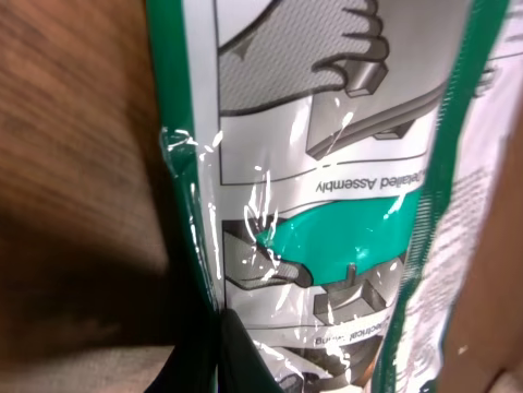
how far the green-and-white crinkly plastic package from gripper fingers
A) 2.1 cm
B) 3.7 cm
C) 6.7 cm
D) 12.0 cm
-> C)
